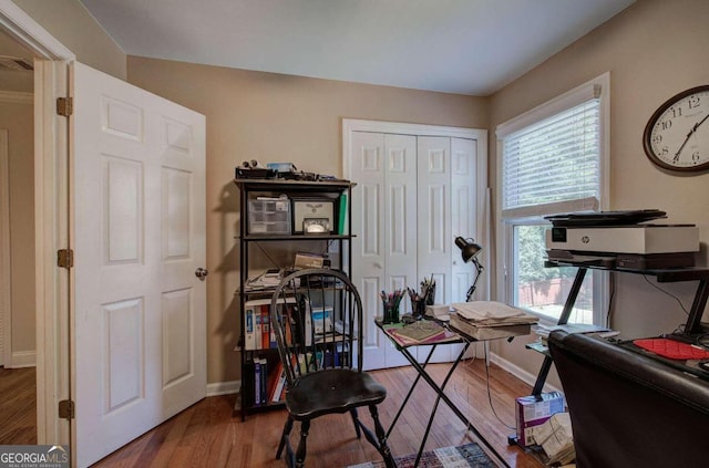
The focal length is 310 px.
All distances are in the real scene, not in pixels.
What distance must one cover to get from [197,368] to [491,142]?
3098 mm

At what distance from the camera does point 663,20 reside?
1.58 metres

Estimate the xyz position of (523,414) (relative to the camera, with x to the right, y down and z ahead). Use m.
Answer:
(0.94, 1.00, 1.70)

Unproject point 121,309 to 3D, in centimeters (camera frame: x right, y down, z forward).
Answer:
(-133, 43, 174)

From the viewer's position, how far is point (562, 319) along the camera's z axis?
1767 mm

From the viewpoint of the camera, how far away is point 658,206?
162cm

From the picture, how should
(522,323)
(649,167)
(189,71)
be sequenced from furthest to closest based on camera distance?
(189,71) → (649,167) → (522,323)

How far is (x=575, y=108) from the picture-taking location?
2.06 metres

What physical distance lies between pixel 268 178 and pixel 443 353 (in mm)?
2173

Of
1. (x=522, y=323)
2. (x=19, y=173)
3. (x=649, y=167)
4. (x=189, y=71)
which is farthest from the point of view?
(x=19, y=173)

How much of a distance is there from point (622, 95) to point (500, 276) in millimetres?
1557

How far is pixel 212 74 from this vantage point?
7.66ft

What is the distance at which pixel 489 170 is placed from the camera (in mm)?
2896

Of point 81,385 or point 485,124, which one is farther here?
point 485,124

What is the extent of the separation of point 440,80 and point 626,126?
1.36m

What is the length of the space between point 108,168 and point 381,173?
74.0 inches

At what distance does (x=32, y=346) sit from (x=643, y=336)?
4682mm

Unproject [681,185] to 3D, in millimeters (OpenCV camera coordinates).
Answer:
(1620, -241, 1519)

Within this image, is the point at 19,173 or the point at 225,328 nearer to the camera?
the point at 225,328

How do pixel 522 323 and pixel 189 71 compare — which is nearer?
pixel 522 323

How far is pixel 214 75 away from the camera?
7.68 feet

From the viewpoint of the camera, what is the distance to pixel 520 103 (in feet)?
8.34

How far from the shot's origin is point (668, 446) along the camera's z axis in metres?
0.54
